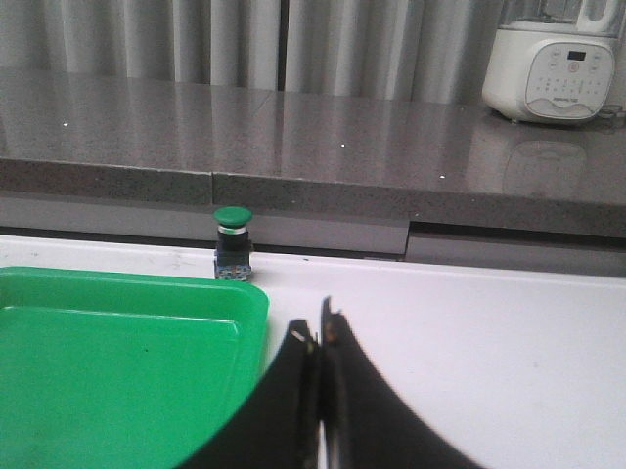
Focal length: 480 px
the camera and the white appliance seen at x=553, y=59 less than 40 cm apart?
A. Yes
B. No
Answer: B
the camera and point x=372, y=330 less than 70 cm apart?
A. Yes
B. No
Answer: A
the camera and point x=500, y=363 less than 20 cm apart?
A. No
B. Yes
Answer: A
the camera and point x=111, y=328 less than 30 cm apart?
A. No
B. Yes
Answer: A
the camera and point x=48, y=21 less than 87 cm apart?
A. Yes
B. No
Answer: B
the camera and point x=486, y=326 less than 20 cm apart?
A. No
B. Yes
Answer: A
